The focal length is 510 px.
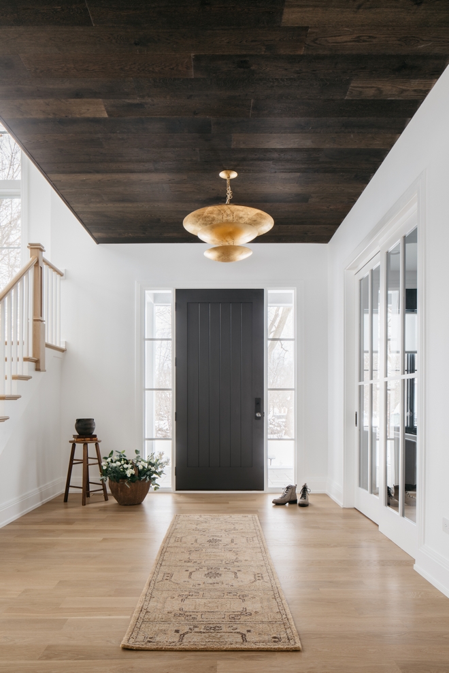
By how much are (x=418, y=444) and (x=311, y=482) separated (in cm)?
269

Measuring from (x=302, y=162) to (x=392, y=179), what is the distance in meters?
0.70

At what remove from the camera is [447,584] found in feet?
8.95

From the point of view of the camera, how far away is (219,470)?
18.6 feet

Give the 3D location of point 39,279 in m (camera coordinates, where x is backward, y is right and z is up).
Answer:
(-5.01, -1.81, 0.55)

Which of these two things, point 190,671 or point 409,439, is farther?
point 409,439

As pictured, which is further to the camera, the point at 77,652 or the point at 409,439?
the point at 409,439

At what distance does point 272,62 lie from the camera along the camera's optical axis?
2.86 metres

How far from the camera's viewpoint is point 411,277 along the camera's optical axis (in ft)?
11.5

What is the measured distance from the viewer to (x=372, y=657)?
2107 millimetres

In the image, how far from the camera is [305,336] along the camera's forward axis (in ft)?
19.0

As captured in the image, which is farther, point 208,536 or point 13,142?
point 13,142

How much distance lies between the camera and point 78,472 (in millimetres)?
5672

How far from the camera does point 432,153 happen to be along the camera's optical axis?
9.89ft

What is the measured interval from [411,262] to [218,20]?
1955 mm

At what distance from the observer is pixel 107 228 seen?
546cm

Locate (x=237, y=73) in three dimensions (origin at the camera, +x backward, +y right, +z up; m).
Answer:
(-2.94, 0.08, 1.51)

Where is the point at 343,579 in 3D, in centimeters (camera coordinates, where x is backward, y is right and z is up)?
(-298, 69, -141)

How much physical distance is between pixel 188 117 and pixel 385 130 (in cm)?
134

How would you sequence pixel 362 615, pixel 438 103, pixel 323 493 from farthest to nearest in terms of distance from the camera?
pixel 323 493
pixel 438 103
pixel 362 615

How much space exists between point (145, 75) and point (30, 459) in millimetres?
3582

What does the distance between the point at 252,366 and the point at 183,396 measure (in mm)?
839

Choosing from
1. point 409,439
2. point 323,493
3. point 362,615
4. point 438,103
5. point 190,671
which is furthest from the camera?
point 323,493
